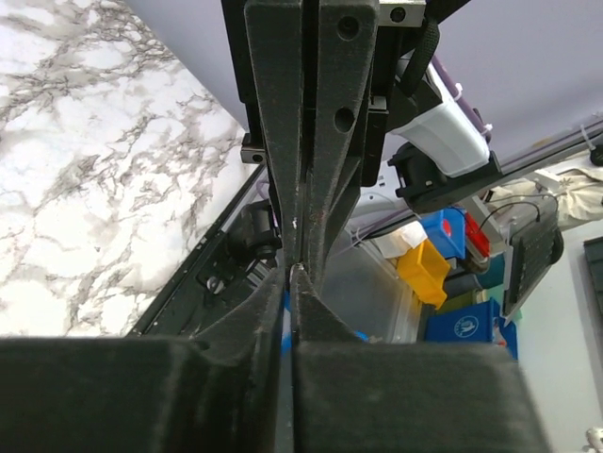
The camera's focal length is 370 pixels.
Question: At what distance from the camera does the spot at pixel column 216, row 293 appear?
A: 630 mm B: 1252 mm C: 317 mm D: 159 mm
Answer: A

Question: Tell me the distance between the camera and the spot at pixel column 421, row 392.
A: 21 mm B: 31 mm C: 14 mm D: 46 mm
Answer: B

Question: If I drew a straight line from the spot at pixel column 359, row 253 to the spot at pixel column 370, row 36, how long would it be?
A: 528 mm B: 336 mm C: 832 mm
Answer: C

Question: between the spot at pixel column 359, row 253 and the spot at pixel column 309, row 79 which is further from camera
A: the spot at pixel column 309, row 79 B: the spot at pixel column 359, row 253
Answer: B

